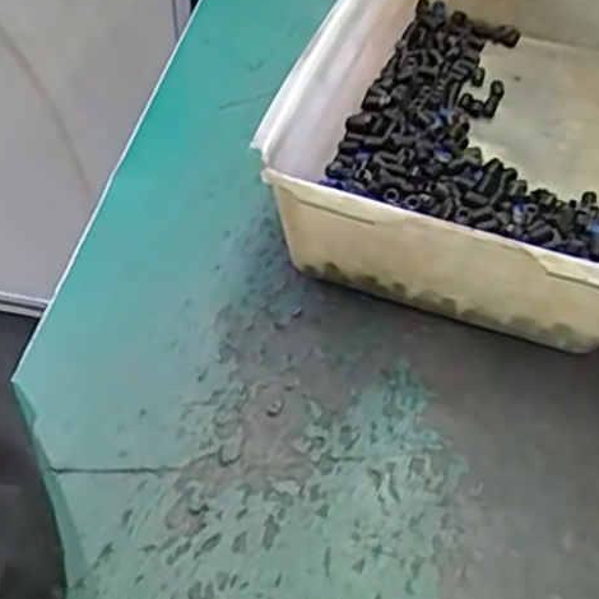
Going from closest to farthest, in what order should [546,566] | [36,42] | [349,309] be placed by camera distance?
[546,566] → [349,309] → [36,42]

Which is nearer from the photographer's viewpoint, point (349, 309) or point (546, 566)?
point (546, 566)

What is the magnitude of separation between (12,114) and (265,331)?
0.603 meters

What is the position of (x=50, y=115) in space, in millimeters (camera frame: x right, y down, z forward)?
(-226, -166, 793)

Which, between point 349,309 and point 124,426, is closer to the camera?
point 124,426

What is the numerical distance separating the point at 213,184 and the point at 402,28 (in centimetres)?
11.5

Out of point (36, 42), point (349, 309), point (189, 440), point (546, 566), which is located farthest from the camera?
point (36, 42)

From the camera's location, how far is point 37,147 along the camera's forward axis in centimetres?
82.4

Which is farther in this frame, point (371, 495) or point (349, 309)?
point (349, 309)

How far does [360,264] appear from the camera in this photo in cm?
28.9

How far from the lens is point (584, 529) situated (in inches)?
9.74

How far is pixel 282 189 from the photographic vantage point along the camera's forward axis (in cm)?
26.7

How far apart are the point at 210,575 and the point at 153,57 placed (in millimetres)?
648

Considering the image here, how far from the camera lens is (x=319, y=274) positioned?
12.00 inches

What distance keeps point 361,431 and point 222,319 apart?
0.065 metres

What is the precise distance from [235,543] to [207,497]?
0.055ft

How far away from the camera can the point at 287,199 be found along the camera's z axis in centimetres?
27.1

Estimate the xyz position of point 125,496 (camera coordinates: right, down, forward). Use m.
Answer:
(-0.052, 0.059, 0.255)

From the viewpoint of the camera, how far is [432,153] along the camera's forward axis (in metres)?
0.330

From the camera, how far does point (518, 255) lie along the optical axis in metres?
0.254

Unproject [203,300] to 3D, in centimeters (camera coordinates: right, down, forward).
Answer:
(-3.4, 0.0, 30.6)

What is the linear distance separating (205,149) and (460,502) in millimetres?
187

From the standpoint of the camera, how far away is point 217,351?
0.953 feet
